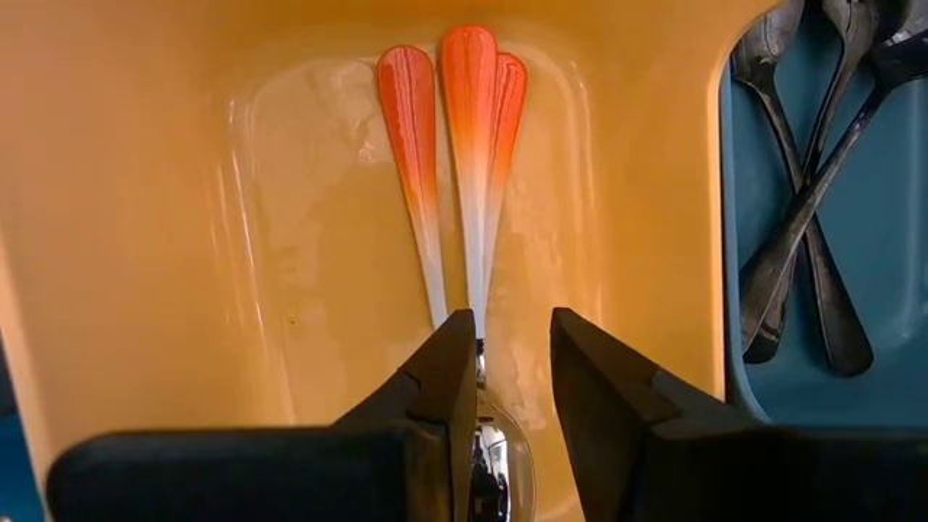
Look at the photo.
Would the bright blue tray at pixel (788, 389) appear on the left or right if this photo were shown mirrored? left
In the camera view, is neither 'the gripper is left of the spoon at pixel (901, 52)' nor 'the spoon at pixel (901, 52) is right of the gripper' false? yes
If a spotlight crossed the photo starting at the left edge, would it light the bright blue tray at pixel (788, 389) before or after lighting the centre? after
